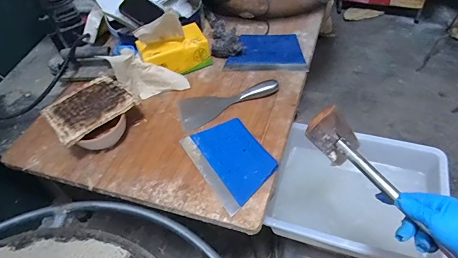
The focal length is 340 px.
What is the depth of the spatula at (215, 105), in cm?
72.8
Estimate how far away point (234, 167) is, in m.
0.63
